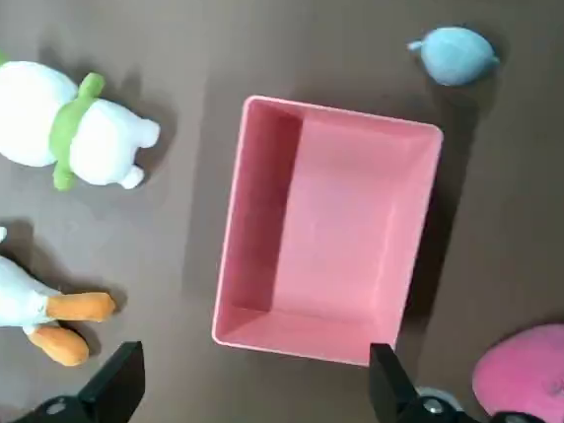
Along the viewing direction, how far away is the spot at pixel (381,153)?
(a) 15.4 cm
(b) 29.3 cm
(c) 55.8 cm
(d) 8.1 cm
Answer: (c) 55.8 cm
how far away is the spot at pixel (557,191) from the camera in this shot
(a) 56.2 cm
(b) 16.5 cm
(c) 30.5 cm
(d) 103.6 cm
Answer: (a) 56.2 cm
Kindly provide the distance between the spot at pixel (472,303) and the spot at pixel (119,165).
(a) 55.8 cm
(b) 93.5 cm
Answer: (a) 55.8 cm
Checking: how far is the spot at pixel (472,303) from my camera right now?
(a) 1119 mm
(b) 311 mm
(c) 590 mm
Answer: (c) 590 mm
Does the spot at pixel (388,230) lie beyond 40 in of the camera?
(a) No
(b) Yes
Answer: (a) No
